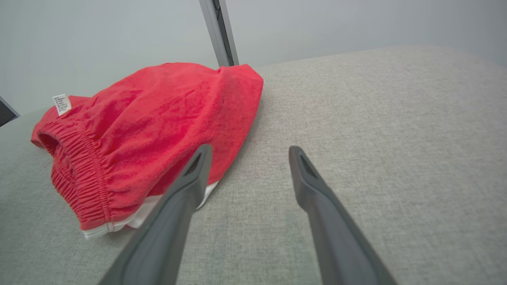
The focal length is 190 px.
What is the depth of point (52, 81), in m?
0.711
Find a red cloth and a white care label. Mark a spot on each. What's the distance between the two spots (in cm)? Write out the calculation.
Red cloth: at (122, 141), depth ≈ 13.8 cm
White care label: at (62, 103), depth ≈ 23.4 cm
Gap across the image ≈ 15.2 cm
Depth gap = 23.4 − 13.8 = 9.6 cm
Straight-line distance = √(gap across the image² + depth gap²) = √(15.2² + 9.6²) = 18.0 cm
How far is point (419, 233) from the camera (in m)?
0.113
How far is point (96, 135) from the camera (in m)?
0.138
